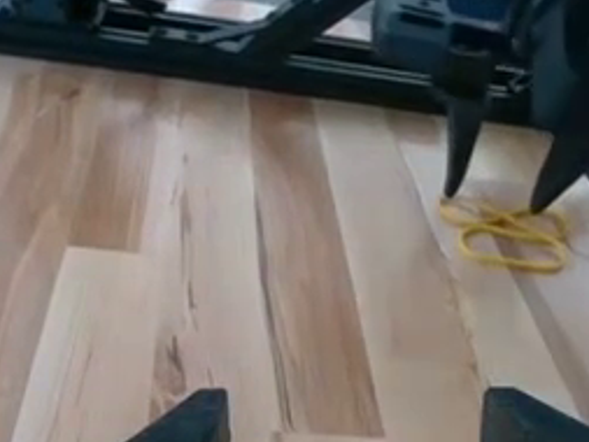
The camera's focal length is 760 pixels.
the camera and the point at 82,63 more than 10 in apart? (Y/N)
Y

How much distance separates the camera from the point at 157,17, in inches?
21.4 in

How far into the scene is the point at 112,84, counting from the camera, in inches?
19.3 in

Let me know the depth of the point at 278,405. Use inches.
11.1 in

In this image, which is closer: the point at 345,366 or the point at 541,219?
the point at 345,366

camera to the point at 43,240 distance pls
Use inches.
13.5 in

